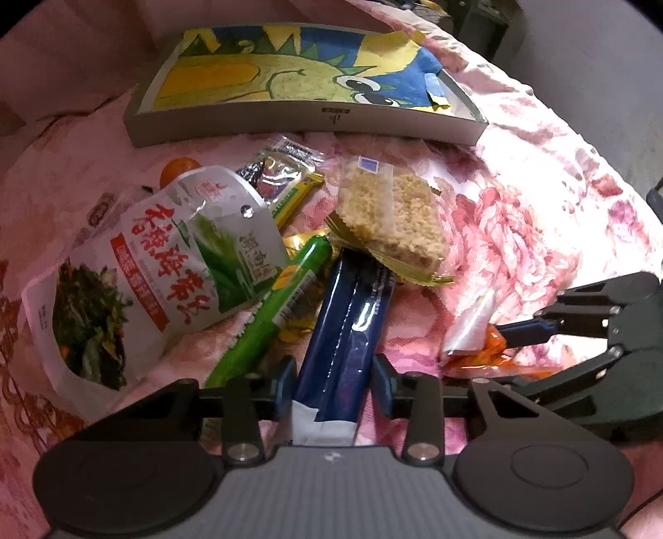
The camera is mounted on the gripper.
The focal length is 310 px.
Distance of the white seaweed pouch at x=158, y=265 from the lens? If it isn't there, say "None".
0.133 m

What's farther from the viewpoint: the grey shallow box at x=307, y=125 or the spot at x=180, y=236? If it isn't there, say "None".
the grey shallow box at x=307, y=125

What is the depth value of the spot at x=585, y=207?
0.340 m

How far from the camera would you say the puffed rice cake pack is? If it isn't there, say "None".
0.182 m

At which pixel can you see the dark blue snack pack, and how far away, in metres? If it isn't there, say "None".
x=348, y=328, 0.155 m

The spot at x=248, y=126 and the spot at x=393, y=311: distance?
0.192 m

